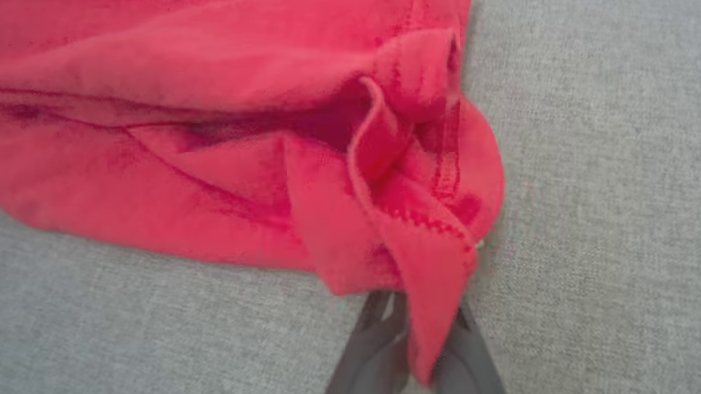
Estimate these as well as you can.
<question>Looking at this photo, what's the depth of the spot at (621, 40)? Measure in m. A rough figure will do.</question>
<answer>0.16 m.</answer>
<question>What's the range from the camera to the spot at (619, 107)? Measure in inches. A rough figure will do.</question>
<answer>5 in.</answer>
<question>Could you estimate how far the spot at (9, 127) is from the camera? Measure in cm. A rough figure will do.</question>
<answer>18 cm.</answer>
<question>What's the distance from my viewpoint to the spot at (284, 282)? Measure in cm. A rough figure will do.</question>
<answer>13 cm.</answer>
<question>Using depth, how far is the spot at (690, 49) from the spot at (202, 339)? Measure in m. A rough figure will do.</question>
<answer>0.19 m.</answer>
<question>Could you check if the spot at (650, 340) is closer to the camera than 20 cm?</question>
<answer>Yes.</answer>
